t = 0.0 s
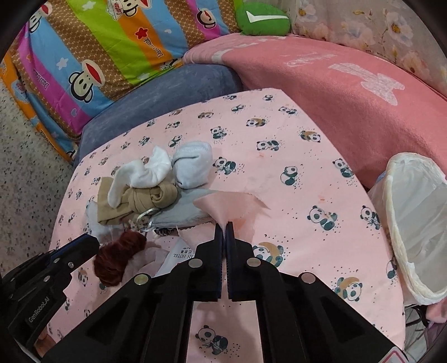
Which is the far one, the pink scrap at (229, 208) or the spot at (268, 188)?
the spot at (268, 188)
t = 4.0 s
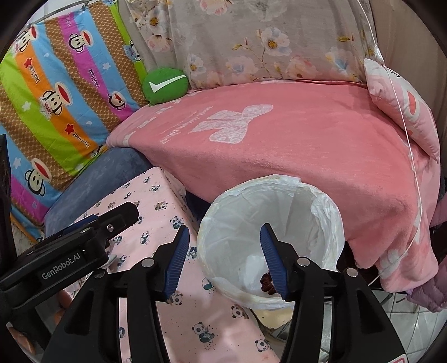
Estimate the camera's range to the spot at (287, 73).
0.732 metres
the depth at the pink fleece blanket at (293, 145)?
0.373 metres
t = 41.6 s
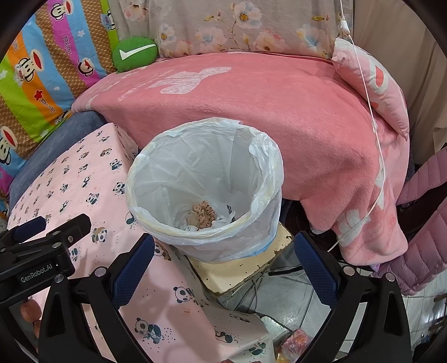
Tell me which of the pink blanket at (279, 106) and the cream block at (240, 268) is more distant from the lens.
the cream block
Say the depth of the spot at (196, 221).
0.405 metres
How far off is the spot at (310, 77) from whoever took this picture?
0.417 metres
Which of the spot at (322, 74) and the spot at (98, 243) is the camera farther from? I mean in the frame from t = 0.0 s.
the spot at (322, 74)
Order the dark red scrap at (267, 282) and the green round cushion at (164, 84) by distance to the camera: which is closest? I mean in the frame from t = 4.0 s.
the dark red scrap
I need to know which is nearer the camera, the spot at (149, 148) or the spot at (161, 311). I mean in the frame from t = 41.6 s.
the spot at (161, 311)
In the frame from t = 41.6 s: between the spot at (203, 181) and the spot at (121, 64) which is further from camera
the spot at (121, 64)
